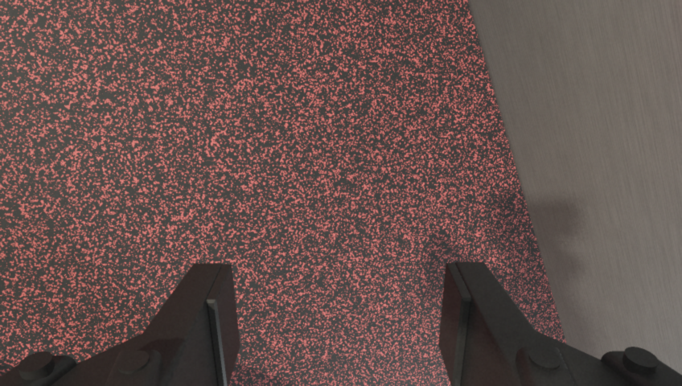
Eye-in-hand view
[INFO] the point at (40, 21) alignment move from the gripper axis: left: 20.7 cm, then up: 6.2 cm
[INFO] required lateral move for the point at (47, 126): left
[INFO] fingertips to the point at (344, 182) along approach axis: 28.4 cm
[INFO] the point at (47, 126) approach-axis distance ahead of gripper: 23.0 cm
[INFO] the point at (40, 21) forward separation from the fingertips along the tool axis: 24.5 cm
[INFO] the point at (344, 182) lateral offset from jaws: right: 0.6 cm
